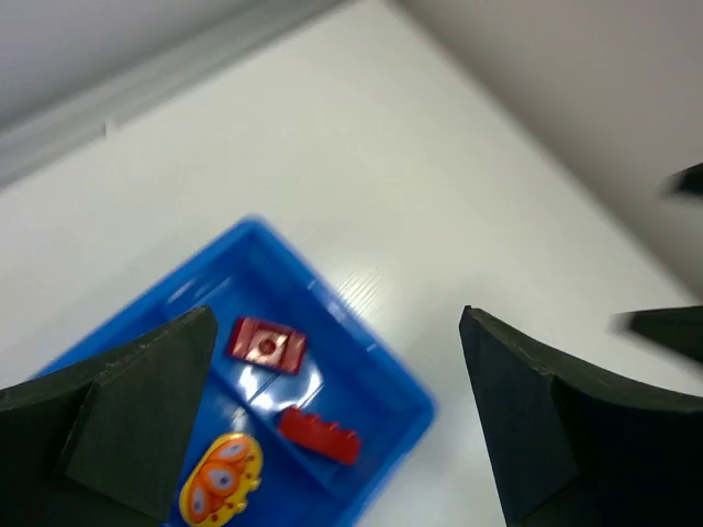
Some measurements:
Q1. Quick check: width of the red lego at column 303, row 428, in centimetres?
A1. 2.1 cm

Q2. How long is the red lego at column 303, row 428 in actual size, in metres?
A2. 0.064 m

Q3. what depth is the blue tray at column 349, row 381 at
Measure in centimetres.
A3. 36.2 cm

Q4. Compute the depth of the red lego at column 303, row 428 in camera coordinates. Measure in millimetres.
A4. 315 mm

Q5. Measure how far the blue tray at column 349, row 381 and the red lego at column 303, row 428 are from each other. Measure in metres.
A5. 0.062 m

